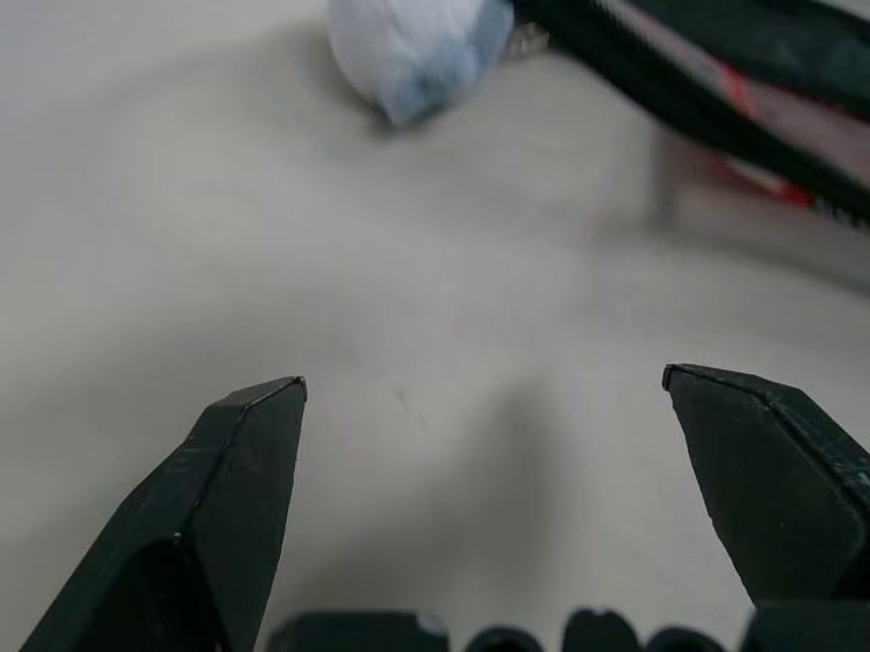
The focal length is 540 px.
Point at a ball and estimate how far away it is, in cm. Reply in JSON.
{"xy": [407, 48], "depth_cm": 17.1}
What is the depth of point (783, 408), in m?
0.07
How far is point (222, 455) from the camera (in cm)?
6.8
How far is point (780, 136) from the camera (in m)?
0.13
